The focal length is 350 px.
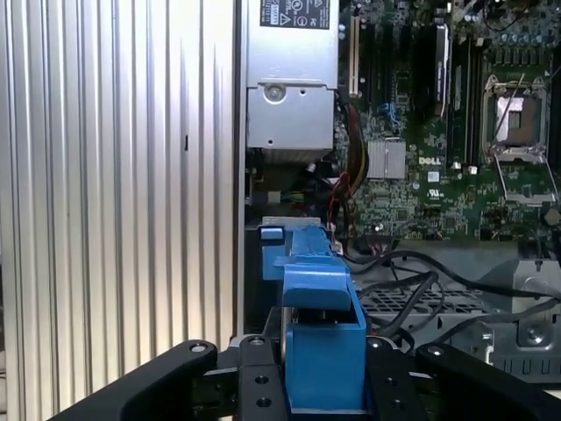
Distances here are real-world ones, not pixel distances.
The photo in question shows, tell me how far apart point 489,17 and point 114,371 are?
1.979ft

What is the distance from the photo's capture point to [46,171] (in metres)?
0.402

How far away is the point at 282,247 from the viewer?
0.854 feet

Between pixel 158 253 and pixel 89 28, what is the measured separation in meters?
0.272

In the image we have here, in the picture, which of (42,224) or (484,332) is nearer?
(484,332)

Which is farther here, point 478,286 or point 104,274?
point 104,274

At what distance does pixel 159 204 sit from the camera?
412mm

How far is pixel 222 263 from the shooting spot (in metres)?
0.420

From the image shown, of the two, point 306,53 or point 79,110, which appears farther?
point 79,110

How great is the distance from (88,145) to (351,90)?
308 millimetres

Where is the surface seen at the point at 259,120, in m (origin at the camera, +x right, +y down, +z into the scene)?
(-0.015, -0.068, 0.249)

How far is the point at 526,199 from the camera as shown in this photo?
0.407 meters

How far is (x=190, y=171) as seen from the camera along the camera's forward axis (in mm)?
415

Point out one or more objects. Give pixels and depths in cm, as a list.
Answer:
- blue carrier (316, 337): 10.6 cm

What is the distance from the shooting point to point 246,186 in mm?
274

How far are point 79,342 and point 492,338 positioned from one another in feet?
1.421

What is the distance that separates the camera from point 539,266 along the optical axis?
13.07 inches

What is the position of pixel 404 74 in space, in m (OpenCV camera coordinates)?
(0.143, -0.161, 0.396)
